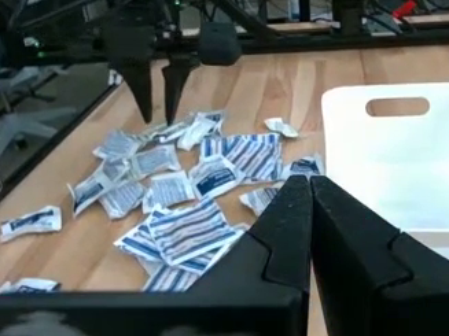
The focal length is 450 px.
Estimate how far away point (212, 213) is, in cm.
37.2
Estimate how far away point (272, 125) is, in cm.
52.5
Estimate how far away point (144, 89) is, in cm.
50.0
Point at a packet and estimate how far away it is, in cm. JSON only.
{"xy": [35, 222], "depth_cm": 39.2}
